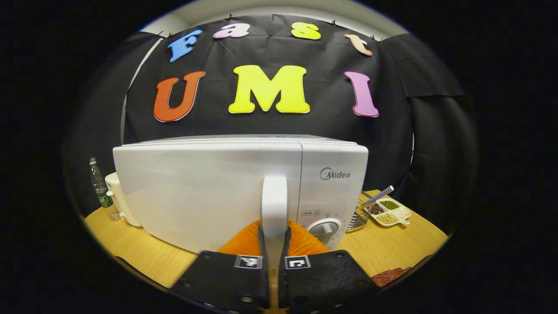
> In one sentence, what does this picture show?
A gripper with orange fingers is at the handle of a white appliance on a wooden table, with colourful letters on a black backdrop behind it.
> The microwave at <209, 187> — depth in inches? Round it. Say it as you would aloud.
five inches
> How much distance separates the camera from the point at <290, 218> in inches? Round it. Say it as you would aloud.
five inches
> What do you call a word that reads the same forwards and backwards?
A palindrome
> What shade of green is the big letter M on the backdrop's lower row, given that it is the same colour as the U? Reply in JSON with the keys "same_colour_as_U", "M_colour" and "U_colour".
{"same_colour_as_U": false, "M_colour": "yellow", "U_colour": "red-orange"}
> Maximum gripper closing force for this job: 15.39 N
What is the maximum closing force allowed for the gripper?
The maximum closing force allowed is 15.39 N.
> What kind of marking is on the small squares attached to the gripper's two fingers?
Black-and-white marker patterns
